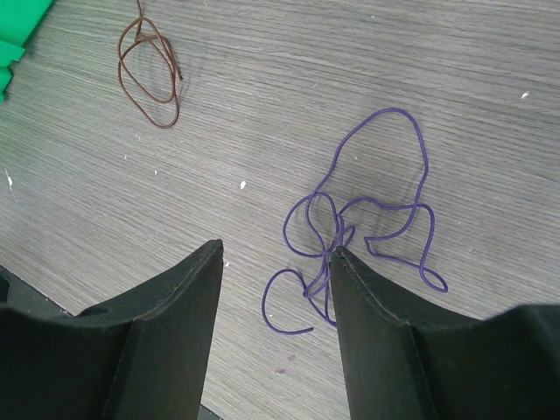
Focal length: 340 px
I need to know whether the green plastic bin near x=20, y=15 is less than 70 cm from the hand's fingertips. (Y/N)
Y

